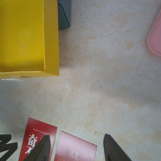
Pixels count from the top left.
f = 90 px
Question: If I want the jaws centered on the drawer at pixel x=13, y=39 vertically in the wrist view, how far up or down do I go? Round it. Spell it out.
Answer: eight centimetres up

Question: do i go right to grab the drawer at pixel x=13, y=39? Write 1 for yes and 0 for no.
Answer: 0

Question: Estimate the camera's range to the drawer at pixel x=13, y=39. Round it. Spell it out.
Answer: twenty-three centimetres

